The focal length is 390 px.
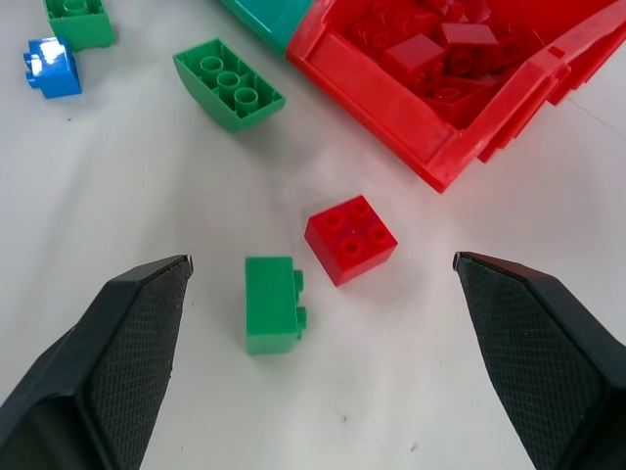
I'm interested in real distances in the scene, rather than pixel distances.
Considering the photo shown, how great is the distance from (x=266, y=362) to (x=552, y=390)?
0.125 metres

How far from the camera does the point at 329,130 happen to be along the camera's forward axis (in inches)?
9.50

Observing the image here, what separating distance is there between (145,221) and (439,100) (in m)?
0.167

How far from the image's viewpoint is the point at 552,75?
178mm

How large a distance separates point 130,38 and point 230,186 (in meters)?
0.133

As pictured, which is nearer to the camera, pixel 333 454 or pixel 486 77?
pixel 333 454

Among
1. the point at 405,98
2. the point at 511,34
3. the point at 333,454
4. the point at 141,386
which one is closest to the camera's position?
the point at 141,386

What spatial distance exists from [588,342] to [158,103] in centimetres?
23.6

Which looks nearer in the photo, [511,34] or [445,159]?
[445,159]

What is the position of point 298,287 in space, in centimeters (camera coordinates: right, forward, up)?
(-0.3, 16.3, -2.3)

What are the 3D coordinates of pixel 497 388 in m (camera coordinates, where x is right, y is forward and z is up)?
(0.041, 0.082, -0.033)

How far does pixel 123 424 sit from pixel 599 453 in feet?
0.248

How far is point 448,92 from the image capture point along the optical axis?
214mm

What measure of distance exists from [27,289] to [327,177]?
15.7cm

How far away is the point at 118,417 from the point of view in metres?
0.063

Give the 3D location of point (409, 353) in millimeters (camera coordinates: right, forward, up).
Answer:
(49, 184, -58)

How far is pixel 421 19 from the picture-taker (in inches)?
9.21

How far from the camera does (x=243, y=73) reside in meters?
0.224

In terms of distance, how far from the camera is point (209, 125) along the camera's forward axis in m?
0.228

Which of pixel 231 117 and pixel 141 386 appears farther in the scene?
pixel 231 117

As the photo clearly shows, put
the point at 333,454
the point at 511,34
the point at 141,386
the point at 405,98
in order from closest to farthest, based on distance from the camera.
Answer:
the point at 141,386
the point at 333,454
the point at 405,98
the point at 511,34

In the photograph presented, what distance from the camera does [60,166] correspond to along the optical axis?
0.664ft

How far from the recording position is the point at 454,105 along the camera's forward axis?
0.647ft
